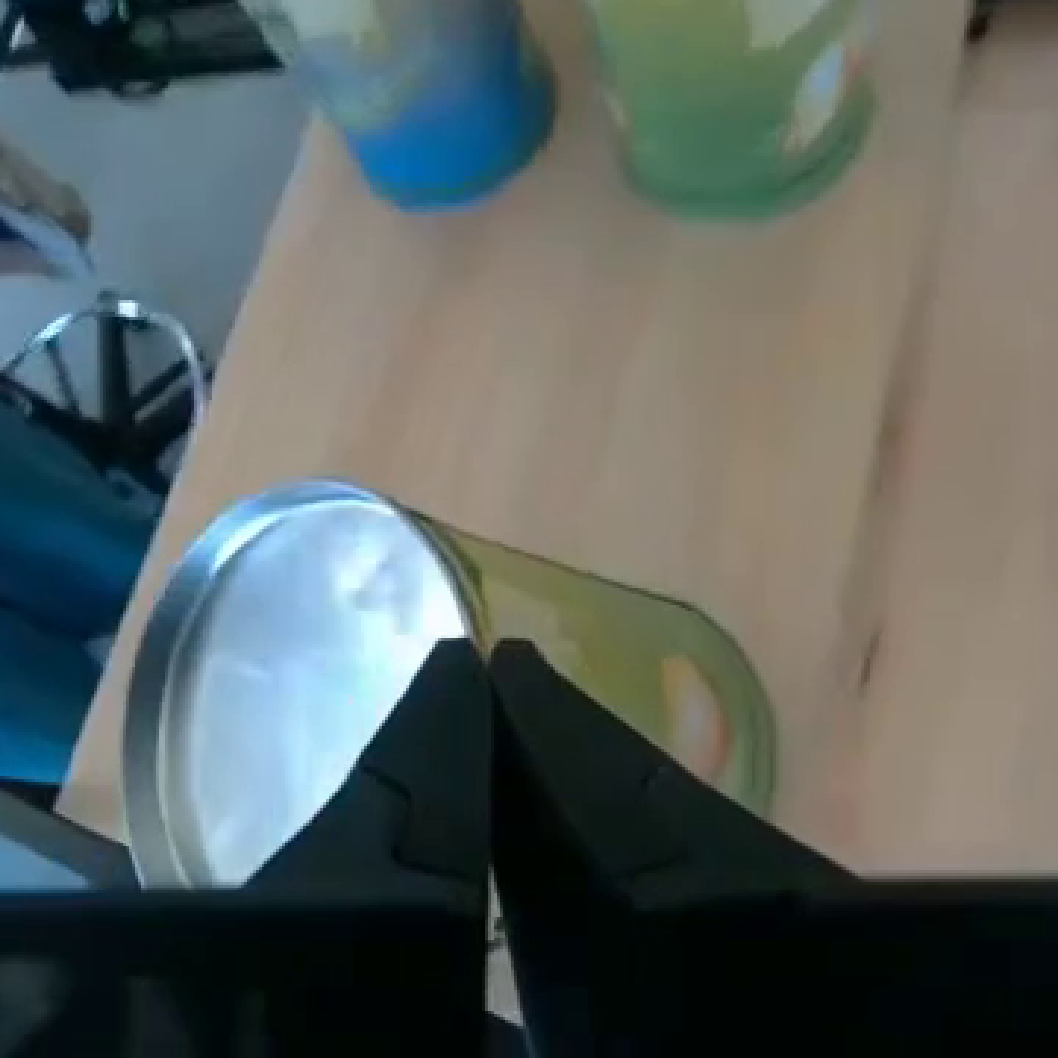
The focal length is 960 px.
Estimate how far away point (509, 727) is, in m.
0.082
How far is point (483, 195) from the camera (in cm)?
29.2
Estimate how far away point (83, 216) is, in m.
1.403
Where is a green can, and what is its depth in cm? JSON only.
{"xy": [736, 74], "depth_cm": 21.1}
